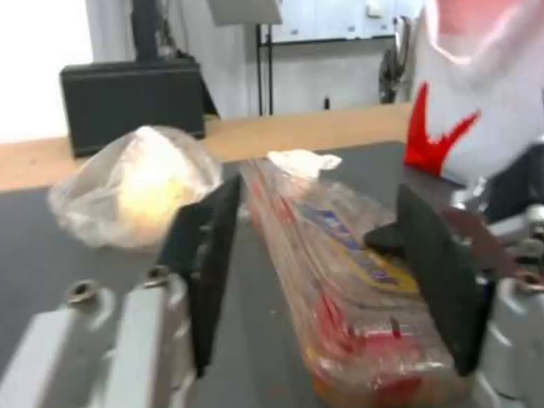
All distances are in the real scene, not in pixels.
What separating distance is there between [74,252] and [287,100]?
2913mm

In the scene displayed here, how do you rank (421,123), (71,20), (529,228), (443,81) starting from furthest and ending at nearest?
(71,20) > (421,123) > (443,81) > (529,228)

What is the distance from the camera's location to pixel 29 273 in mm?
272

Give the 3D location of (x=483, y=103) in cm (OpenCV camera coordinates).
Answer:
(19.3, -6.8, 29.9)

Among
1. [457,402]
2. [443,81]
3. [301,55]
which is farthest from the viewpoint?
[301,55]

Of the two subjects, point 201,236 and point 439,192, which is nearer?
point 201,236

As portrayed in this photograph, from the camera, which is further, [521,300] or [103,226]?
[103,226]

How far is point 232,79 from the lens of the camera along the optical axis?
2.88 meters

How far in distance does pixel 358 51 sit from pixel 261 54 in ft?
3.52

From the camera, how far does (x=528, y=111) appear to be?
0.27 m

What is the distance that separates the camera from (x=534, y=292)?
7.4 centimetres

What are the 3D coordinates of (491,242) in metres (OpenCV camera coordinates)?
(0.063, 0.008, 0.093)

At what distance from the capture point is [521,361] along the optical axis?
2.86 inches

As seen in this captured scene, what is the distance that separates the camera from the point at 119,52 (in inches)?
34.12

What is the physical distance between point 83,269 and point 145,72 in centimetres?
31.2

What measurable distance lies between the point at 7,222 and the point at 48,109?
34.9 cm

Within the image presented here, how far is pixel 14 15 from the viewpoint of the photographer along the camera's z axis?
0.59 metres

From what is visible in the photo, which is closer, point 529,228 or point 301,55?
point 529,228

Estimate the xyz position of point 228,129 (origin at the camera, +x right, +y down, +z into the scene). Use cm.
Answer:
(-7.9, -10.2, 63.1)

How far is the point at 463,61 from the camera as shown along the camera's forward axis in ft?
0.91

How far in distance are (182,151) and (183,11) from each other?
2640 millimetres

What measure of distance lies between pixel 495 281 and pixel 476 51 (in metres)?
0.24

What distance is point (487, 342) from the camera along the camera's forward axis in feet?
0.27
